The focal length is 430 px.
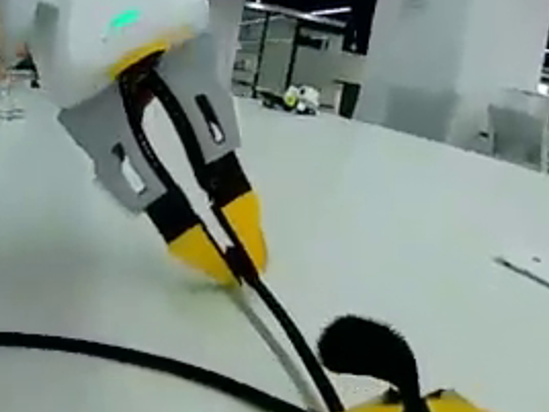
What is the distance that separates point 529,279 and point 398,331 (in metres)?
0.137

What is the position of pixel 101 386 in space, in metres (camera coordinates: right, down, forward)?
(-0.071, 0.067, 0.148)

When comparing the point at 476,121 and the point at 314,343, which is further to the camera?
the point at 476,121

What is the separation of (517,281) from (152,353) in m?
0.240

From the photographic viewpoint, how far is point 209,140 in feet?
0.679

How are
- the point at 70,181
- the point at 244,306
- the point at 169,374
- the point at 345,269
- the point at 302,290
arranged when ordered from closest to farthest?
1. the point at 169,374
2. the point at 244,306
3. the point at 302,290
4. the point at 345,269
5. the point at 70,181

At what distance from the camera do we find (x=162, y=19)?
14.2 centimetres

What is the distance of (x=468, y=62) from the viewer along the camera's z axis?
8.117ft

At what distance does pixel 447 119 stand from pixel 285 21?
3.744 meters

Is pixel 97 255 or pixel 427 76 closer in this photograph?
pixel 97 255

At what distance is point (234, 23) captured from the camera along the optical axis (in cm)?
634.4

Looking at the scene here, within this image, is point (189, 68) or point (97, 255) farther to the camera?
point (97, 255)

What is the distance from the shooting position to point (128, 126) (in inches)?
7.65

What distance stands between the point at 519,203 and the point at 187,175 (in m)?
0.416

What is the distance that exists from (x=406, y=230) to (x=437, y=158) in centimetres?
51.1

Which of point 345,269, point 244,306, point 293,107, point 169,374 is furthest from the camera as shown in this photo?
point 293,107

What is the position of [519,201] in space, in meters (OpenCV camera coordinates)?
(0.331, -0.004, 0.521)

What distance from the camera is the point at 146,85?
0.660 ft

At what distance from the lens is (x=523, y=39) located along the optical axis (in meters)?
2.619

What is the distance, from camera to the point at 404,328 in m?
0.206

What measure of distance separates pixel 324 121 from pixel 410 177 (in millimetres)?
669

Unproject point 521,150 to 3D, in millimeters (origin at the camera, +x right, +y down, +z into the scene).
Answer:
(1360, -313, 2106)

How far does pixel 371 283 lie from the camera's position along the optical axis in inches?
10.03
